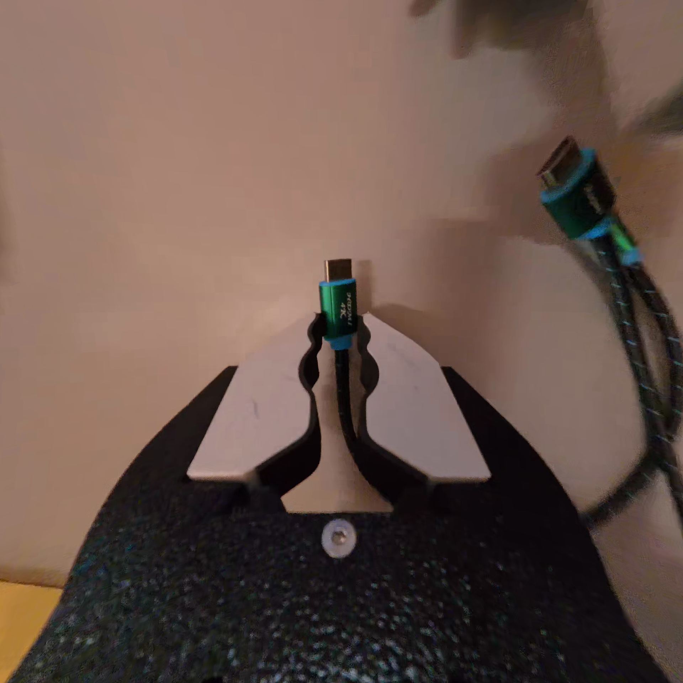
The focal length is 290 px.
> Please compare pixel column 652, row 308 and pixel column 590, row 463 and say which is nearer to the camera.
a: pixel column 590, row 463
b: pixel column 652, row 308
b
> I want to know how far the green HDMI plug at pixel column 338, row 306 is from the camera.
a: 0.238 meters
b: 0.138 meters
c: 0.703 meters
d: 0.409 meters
b
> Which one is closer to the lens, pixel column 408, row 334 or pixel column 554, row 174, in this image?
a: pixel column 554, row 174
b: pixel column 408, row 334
a
